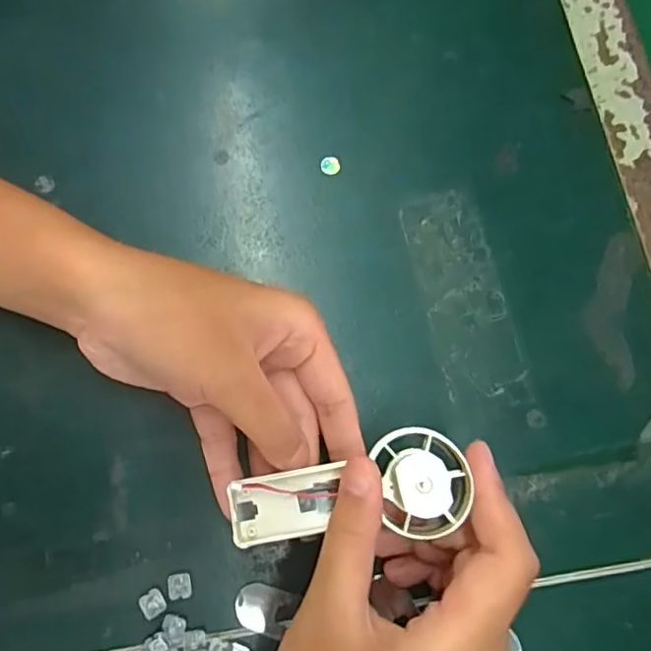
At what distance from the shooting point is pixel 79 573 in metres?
0.258

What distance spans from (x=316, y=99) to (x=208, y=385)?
18.1 centimetres

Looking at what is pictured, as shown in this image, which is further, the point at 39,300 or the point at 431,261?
the point at 431,261

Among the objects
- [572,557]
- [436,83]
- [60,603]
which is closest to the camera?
[60,603]

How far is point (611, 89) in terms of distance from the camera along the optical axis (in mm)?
335

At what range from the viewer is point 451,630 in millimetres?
194

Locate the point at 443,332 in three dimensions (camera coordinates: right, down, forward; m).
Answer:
(0.058, 0.002, 0.296)

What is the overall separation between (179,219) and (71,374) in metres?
0.096

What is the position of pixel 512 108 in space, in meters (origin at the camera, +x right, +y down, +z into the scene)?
(0.105, -0.123, 0.320)

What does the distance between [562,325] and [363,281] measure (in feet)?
0.337

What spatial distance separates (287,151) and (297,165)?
0.010 meters

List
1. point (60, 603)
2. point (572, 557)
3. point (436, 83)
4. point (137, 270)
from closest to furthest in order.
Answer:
point (137, 270) → point (60, 603) → point (572, 557) → point (436, 83)

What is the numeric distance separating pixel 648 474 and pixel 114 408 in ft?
0.844

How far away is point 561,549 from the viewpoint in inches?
11.28

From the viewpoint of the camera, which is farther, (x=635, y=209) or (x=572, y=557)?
(x=635, y=209)

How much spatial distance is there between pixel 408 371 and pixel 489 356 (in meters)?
0.042

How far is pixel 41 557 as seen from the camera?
257 mm

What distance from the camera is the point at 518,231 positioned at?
0.309 m

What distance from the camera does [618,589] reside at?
285 millimetres

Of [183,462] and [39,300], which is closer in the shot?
[39,300]

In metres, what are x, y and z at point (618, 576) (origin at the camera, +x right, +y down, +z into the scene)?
(0.131, 0.112, 0.287)

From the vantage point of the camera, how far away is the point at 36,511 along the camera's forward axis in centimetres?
25.9

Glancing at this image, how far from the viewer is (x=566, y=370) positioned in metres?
0.300
